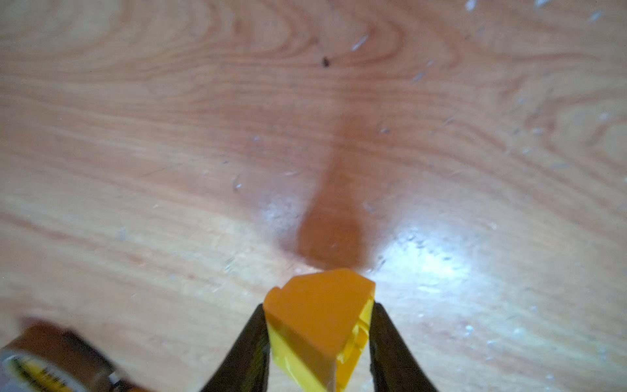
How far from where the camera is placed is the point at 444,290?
0.106m

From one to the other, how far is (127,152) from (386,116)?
123 millimetres

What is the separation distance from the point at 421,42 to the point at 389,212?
59mm

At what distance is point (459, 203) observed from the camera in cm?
8.9

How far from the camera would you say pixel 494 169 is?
0.082 meters

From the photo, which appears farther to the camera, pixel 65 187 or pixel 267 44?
pixel 65 187

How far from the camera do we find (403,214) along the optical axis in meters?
0.095

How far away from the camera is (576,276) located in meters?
0.092

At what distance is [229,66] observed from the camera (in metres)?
0.084

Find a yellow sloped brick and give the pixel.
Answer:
(314, 326)

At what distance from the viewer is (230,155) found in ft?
0.325

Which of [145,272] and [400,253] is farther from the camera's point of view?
[145,272]

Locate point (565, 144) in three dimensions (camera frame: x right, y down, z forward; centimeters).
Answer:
(8.5, -1.4, 7.5)

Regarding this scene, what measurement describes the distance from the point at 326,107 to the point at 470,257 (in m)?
0.087

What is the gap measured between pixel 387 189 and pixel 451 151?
0.026m

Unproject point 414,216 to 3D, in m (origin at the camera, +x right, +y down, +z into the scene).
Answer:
(0.042, 0.011, 0.094)

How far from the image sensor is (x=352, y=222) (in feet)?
0.330

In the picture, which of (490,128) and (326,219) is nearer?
(490,128)
